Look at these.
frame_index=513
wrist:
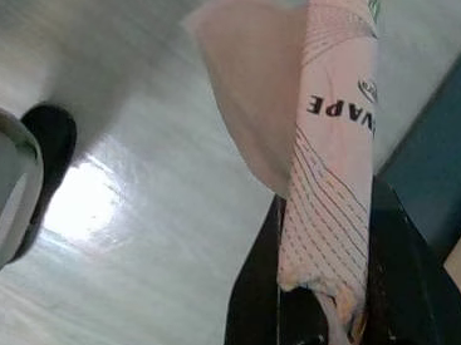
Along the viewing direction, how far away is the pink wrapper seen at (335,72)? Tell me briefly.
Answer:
Depth: 8.2 centimeters.
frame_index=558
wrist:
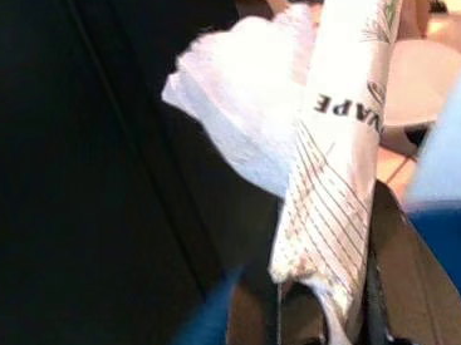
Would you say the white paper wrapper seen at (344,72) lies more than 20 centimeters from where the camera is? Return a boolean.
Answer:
False
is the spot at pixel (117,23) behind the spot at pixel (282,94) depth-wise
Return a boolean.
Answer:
True
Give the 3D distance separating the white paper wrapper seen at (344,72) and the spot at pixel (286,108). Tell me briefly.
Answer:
roughly 3.2 centimeters
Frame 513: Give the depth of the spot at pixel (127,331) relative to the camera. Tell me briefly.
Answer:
Depth: 71.8 centimeters.
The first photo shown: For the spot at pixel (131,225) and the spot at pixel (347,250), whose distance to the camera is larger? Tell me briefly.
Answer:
the spot at pixel (131,225)
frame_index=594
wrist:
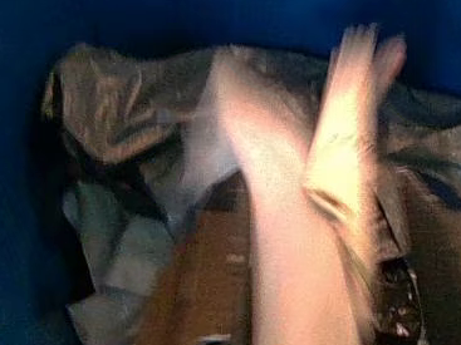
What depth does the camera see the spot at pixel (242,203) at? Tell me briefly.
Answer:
That's 9.4 centimeters.
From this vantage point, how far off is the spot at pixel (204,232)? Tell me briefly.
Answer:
8.5 centimeters or so.
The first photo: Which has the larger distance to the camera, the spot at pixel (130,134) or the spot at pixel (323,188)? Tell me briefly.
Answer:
The spot at pixel (130,134) is deeper.
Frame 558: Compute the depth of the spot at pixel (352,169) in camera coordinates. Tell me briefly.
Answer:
Close to 7.8 centimeters.
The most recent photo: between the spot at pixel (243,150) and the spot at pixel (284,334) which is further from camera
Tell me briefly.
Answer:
That would be the spot at pixel (243,150).
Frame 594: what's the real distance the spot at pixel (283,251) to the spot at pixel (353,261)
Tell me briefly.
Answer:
Straight line: 1.7 centimeters.
